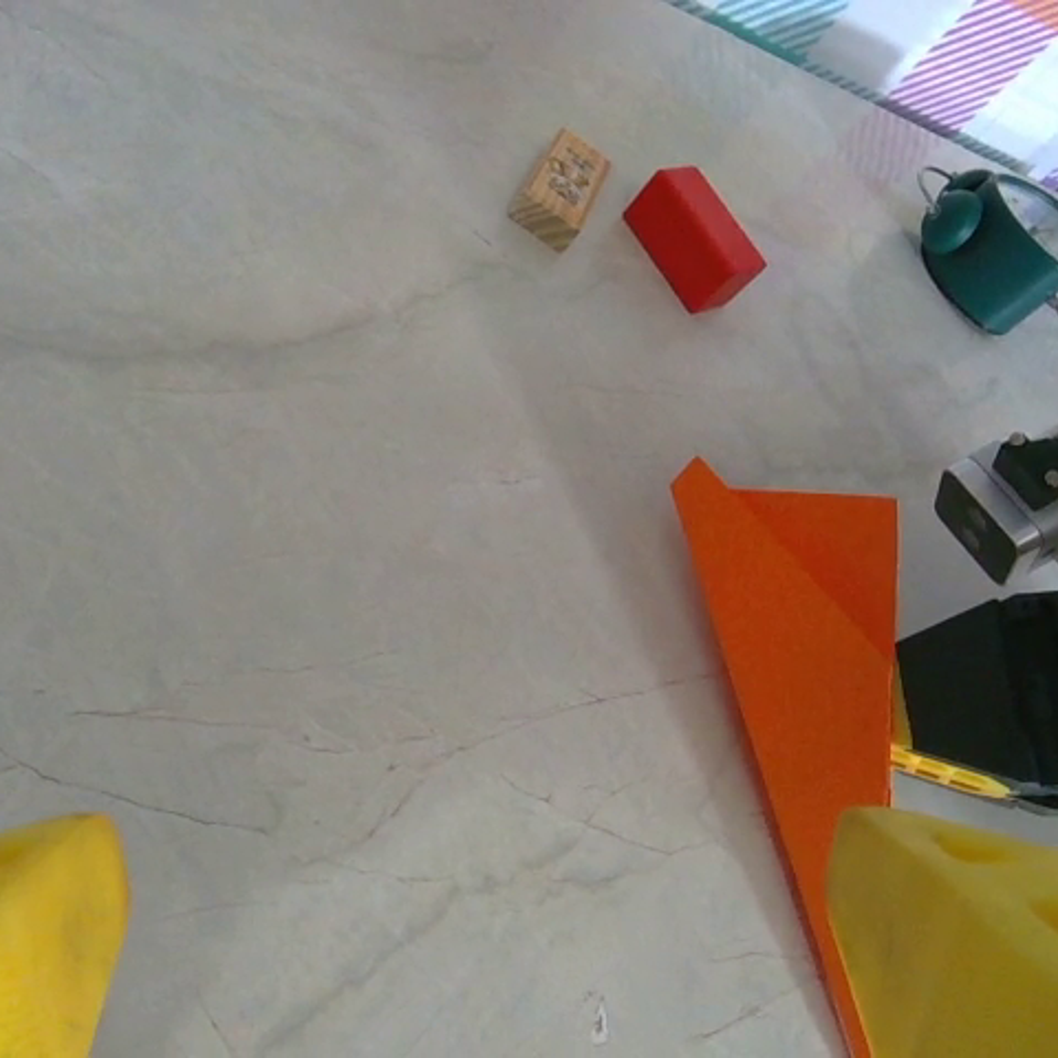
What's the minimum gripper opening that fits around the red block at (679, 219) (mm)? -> 38 millimetres
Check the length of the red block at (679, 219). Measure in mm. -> 64 millimetres
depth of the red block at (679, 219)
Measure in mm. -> 384 millimetres
